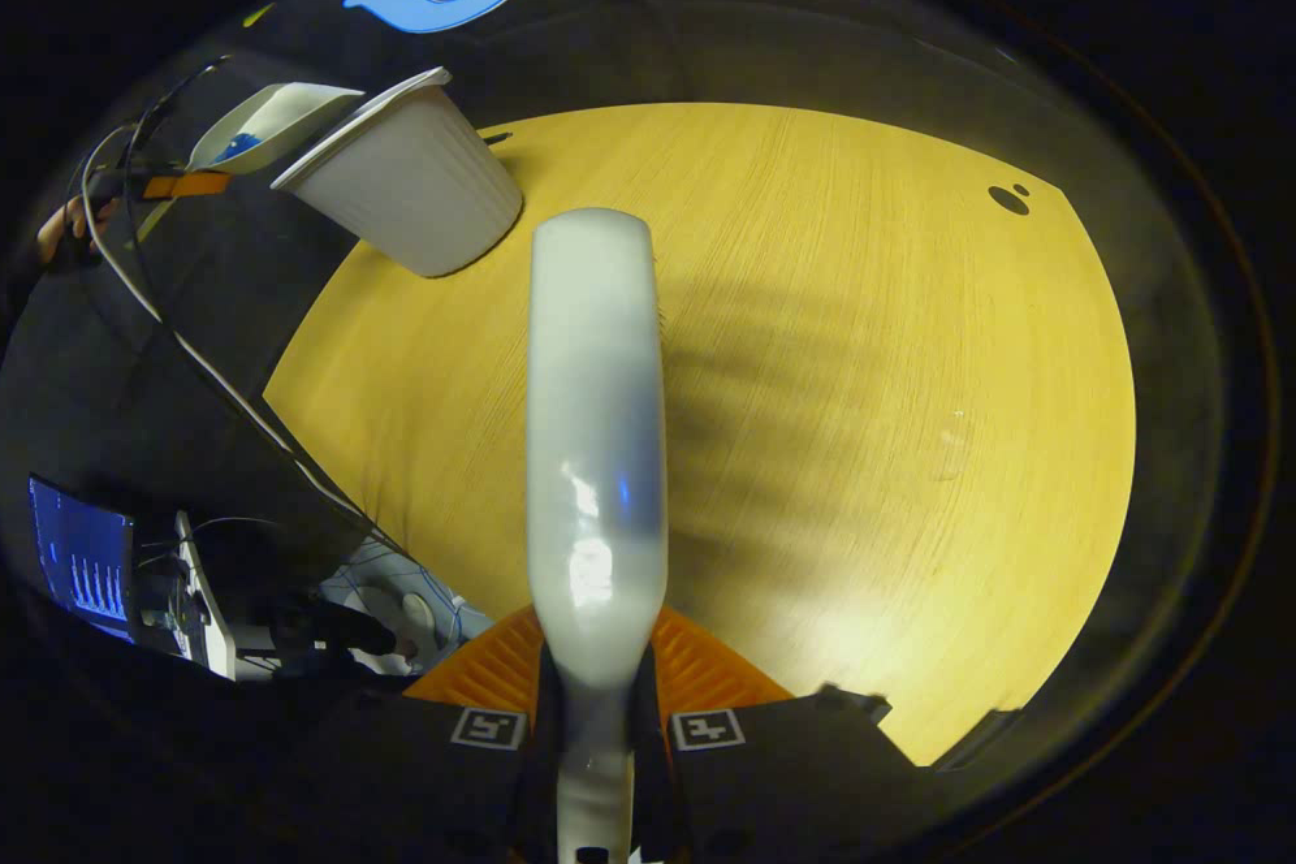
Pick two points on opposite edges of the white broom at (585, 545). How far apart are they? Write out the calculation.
True span ≈ 3.5 cm
Opposite edges: (527, 545), (666, 545)
Apparent span = 666 − 527 = 139 px
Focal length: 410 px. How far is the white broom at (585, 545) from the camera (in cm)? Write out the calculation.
Distance = focal length × true span ÷ apparent span = 410 × 3.5 ÷ 139 = 10.3 cm
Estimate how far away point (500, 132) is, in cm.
54.7
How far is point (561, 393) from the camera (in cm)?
10.1
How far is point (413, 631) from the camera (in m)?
1.091
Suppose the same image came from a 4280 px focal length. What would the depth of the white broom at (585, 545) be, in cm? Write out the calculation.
Distance = focal length × true span ÷ apparent span = 4280 × 3.5 ÷ 139 = 107.8 cm
